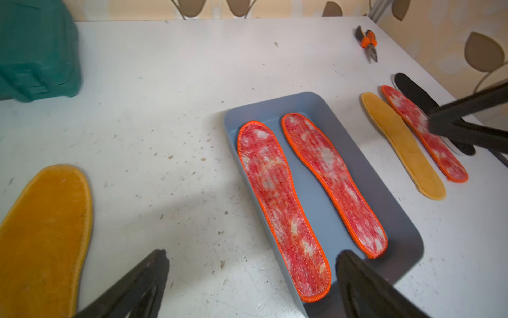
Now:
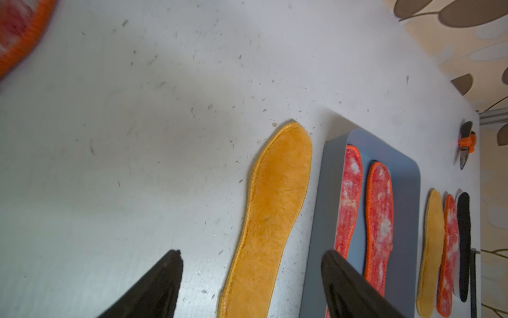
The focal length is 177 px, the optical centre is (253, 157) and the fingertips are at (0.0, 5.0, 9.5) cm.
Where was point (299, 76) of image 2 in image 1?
[174, 111]
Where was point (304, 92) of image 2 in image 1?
[185, 117]
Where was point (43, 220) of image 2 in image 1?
out of view
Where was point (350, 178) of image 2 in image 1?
[263, 145]
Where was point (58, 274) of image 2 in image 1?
out of view
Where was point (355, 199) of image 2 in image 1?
[278, 156]
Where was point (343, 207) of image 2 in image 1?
[270, 169]
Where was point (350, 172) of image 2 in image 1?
[260, 140]
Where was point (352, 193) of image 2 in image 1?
[272, 153]
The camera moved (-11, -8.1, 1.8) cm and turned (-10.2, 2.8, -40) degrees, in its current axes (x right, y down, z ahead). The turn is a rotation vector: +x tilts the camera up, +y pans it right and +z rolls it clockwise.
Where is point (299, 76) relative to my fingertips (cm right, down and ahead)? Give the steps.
Same point in image 1: (174, 111)
Lens distortion: small
Corrected for the turn = (174, 111) rotated by (10.2, -2.8, 40) degrees = (222, 27)
Shift in x = 222 - 299 = -77 px
Pixels from centre = 222 - 253 = -31 px
Depth = (focal length · move right - pixels from centre · move ahead) / shift = (177 · (-11) - (-31) · 1.8) / (-77) = (-1947 - (-55.8)) / (-77) = -1891.2 / (-77) = 24.6 cm
Right of the camera ≈ 6.4 cm
Down from the camera ≈ -10.5 cm
Offset = (right, down, depth) - fingertips = (6.4, -10.5, 24.6) - (0.0, 5.0, 9.5) = (6.4, -15.5, 15.1) cm
Between the fingers? no
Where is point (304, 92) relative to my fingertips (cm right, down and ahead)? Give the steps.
Same point in image 1: (185, 117)
Lens distortion: small
Corrected for the turn = (185, 117) rotated by (10.2, -2.8, 40) degrees = (227, 42)
Shift in x = 227 - 304 = -77 px
Pixels from centre = 227 - 253 = -26 px
Depth = (focal length · move right - pixels from centre · move ahead) / shift = (177 · (-11) - (-26) · 1.8) / (-77) = (-1947 - (-46.8)) / (-77) = -1900.2 / (-77) = 24.7 cm
Right of the camera ≈ 7.2 cm
Down from the camera ≈ -8.6 cm
Offset = (right, down, depth) - fingertips = (7.2, -8.6, 24.7) - (0.0, 5.0, 9.5) = (7.2, -13.6, 15.2) cm
Between the fingers? no
